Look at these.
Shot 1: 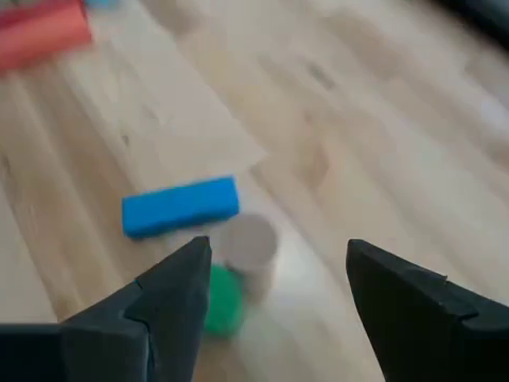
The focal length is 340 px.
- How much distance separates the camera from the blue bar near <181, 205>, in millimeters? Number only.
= 226
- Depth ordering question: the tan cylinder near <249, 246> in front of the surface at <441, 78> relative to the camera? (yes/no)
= yes
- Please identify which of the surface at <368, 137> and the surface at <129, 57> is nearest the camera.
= surface at <368, 137>
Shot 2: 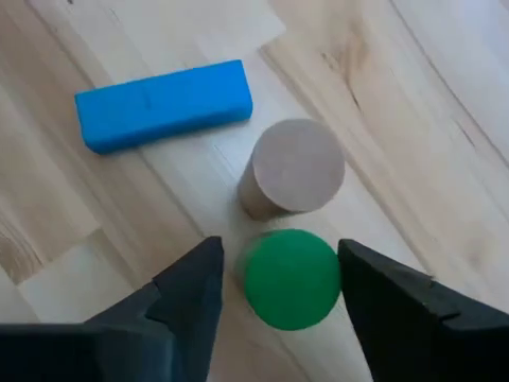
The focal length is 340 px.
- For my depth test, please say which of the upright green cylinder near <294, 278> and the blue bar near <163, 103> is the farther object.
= blue bar
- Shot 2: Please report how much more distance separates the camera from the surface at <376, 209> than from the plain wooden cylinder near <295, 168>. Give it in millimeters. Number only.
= 61
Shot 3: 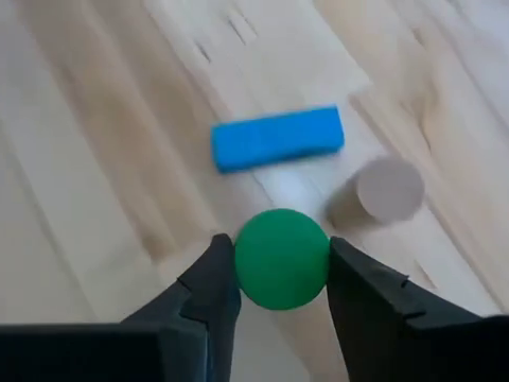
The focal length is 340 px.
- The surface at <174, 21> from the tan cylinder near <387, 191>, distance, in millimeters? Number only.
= 185
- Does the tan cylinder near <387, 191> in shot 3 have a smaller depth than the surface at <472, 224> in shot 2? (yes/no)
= yes
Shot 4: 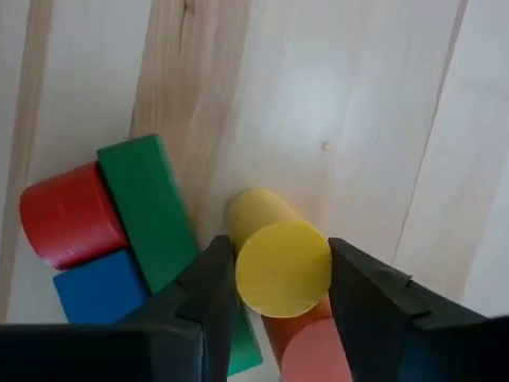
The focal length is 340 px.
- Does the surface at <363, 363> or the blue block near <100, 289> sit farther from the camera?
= blue block near <100, 289>
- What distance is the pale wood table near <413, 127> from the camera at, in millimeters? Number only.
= 162
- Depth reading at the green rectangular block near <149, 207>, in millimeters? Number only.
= 133
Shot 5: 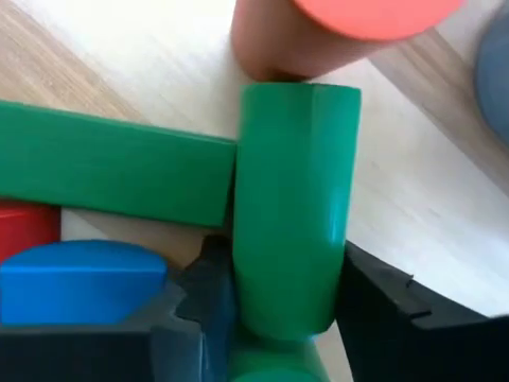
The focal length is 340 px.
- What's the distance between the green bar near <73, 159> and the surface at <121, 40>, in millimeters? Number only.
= 35
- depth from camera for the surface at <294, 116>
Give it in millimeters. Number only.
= 77
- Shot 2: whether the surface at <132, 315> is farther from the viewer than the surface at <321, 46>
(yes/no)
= no
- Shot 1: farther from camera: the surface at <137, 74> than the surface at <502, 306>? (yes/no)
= yes
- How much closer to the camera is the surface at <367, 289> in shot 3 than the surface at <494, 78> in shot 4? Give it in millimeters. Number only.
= 92
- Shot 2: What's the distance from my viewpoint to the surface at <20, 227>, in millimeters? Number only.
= 152
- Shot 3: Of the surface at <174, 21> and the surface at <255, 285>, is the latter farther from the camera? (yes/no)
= no
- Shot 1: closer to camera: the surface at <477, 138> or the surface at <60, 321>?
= surface at <60, 321>
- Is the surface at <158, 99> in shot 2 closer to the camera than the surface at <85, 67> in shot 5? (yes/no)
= no
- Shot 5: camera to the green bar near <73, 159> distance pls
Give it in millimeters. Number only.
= 83
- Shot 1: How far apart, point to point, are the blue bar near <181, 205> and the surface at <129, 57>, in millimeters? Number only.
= 165
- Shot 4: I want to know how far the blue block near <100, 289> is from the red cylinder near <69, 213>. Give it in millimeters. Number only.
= 31
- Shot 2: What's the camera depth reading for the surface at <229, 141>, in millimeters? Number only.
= 169
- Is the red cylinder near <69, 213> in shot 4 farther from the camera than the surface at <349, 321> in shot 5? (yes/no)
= yes
